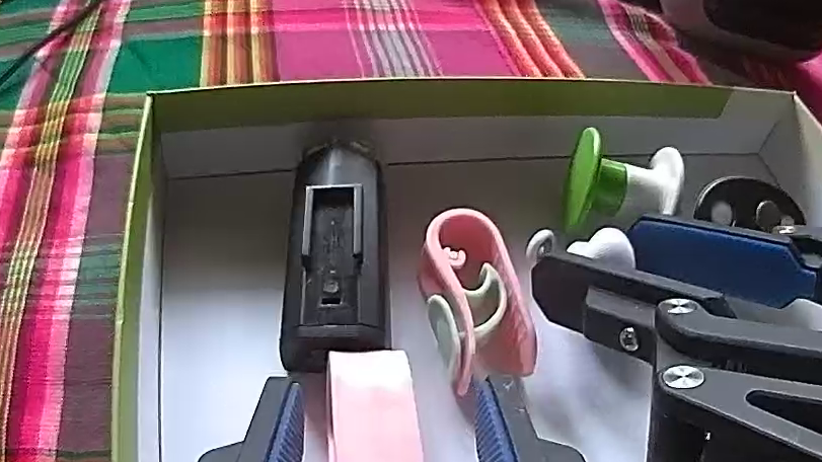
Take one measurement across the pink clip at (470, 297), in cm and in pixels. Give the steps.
True size ≈ 2.5 cm
Edge pixels: (427, 311), (518, 283)
Size in pixels = √((518 − 427)² + (311 − 283)²) = 95 px
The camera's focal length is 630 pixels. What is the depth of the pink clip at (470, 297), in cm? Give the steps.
Depth = focal length × true size / size in pixels = 630 × 2.5 / 95 = 16.6 cm
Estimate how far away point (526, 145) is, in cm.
20.5
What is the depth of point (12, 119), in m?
0.203
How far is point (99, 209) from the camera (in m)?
0.181
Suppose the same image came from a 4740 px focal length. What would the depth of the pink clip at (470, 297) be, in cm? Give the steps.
Depth = focal length × true size / size in pixels = 4740 × 2.5 / 95 = 124.7 cm
